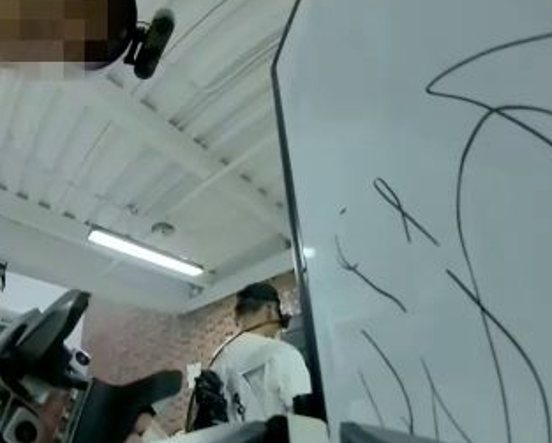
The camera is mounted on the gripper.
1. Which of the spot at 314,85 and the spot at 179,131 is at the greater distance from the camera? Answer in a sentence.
Given the spot at 314,85 and the spot at 179,131, the farther one from the lens is the spot at 179,131.
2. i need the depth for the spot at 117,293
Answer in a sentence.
The camera sees the spot at 117,293 at a depth of 3.16 metres.
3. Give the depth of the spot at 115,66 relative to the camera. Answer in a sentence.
Measured from the camera, the spot at 115,66 is 1.54 metres away.
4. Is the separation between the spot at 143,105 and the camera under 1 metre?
No.
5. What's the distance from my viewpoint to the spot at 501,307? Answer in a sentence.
Measured from the camera, the spot at 501,307 is 0.07 metres away.
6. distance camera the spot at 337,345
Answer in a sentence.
From where the picture was taken, the spot at 337,345 is about 0.17 metres away.
